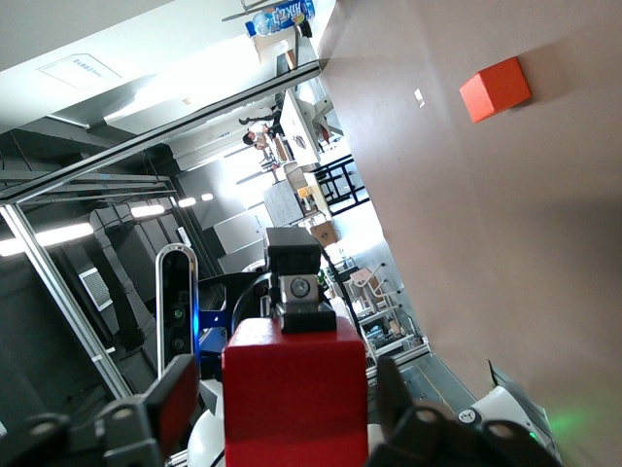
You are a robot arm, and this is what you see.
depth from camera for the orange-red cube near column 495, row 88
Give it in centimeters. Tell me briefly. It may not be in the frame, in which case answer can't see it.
Looks like 42.5 centimetres.
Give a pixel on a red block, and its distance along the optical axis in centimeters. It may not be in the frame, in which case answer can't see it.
column 294, row 390, 16.1 centimetres
